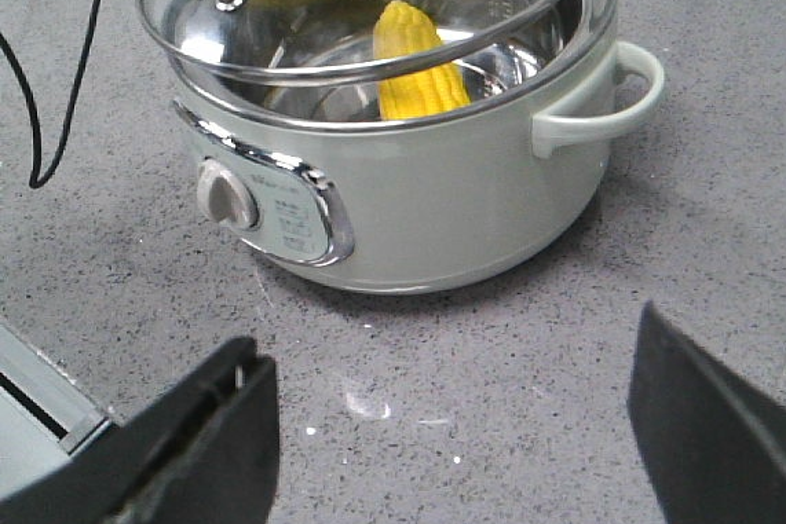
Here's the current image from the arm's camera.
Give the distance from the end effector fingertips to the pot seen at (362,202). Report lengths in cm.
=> 19.7 cm
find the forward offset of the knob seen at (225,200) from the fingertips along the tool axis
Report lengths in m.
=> 0.209 m
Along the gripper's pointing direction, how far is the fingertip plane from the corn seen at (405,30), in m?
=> 0.319 m
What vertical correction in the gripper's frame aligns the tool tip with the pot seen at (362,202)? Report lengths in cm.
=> 4.1 cm down
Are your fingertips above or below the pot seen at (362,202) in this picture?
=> below
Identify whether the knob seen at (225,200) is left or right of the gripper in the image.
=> left
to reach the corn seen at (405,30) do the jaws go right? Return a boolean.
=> false
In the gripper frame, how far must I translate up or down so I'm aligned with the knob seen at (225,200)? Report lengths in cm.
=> 4.7 cm down
